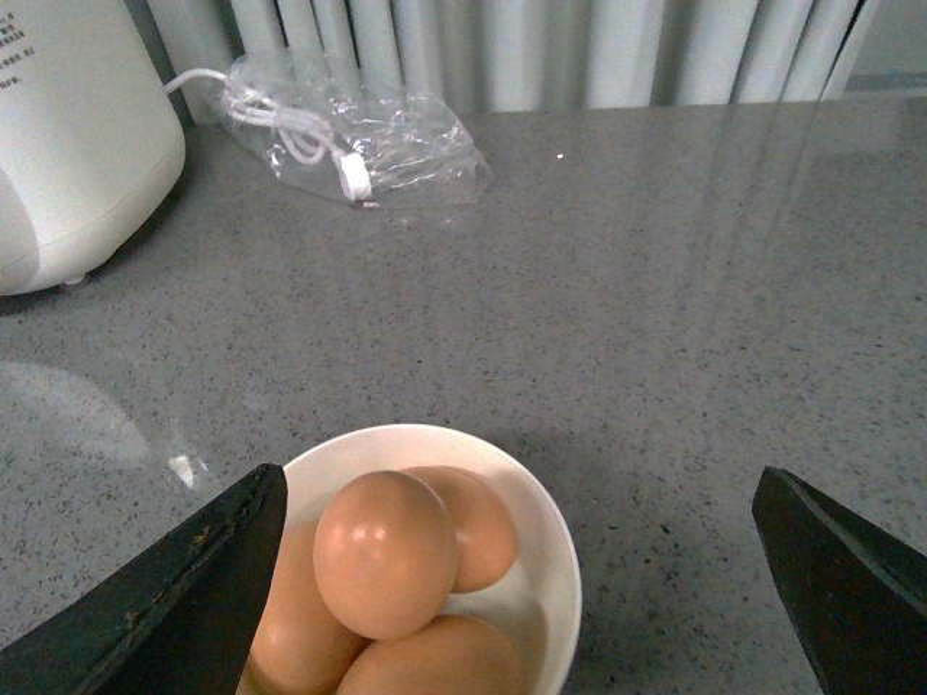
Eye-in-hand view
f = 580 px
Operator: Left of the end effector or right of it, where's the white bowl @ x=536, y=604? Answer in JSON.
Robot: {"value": "right"}
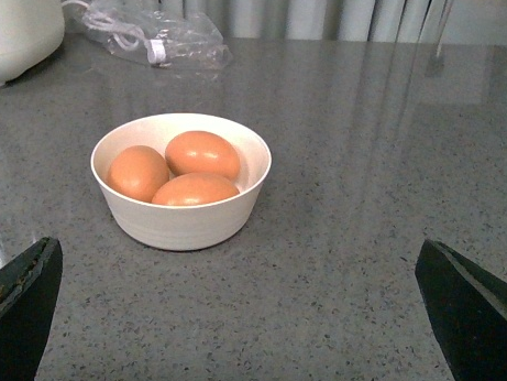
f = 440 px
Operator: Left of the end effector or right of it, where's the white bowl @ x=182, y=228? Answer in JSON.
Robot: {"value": "left"}
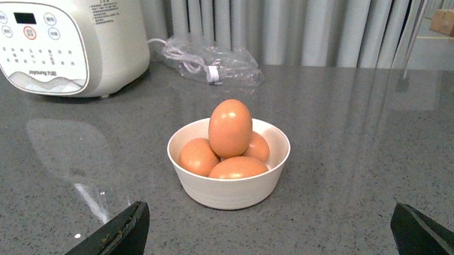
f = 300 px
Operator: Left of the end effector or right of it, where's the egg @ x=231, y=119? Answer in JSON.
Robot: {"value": "left"}
